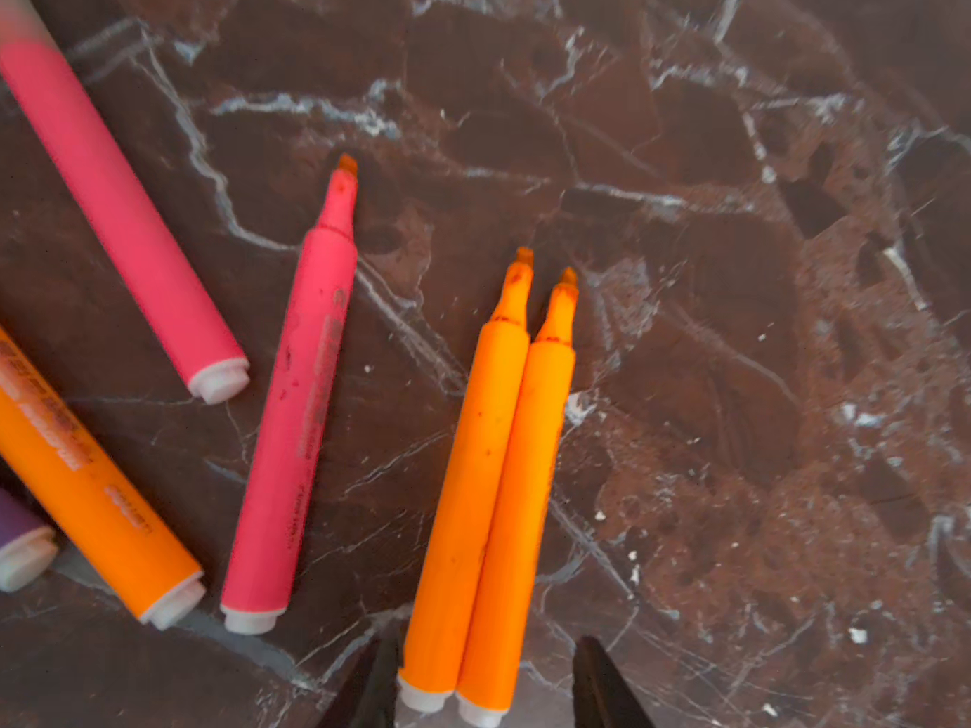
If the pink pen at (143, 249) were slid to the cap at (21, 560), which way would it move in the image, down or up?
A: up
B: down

B

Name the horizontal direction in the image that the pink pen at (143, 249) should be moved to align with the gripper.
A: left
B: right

B

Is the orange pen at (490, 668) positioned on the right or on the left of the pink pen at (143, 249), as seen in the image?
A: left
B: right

B

